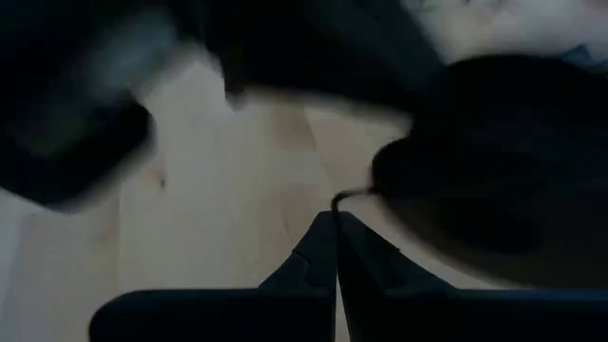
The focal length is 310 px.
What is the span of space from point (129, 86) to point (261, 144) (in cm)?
19.0

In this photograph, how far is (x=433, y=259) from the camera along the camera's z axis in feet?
0.674

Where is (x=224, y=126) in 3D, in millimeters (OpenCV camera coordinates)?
(-75, -42, 285)

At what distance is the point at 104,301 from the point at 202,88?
0.206 metres

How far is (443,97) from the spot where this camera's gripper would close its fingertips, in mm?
54

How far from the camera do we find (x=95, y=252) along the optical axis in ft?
0.779

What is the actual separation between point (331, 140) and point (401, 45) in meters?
0.176

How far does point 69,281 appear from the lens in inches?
8.96

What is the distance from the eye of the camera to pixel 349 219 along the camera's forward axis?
9.8 centimetres

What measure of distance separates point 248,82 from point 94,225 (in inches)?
8.90

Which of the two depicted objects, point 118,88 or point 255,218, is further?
point 255,218

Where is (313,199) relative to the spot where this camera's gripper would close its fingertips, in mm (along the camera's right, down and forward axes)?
(-5, 2, 129)

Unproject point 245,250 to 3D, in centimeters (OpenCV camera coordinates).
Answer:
(-4.3, 5.6, 22.4)

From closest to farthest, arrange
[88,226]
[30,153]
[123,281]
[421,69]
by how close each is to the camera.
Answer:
[30,153]
[421,69]
[123,281]
[88,226]

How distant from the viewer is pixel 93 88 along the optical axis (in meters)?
0.074

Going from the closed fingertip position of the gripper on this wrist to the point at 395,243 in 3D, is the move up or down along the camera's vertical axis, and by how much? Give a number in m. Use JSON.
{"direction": "down", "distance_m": 0.031}

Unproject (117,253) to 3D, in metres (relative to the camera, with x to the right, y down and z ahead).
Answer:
(-0.144, 0.062, 0.235)

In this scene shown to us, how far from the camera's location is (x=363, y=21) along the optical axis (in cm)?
8.5

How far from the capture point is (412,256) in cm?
20.8

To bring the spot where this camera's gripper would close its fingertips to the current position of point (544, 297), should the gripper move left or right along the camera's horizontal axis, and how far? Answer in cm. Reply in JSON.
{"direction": "right", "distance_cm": 1.7}

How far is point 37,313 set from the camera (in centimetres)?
21.9

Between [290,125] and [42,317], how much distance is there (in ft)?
0.764

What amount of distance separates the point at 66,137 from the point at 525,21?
1.291 ft

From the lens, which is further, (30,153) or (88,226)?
(88,226)

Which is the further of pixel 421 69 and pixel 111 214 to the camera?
pixel 111 214

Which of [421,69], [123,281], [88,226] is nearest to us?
[421,69]

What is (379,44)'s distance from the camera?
8.5cm
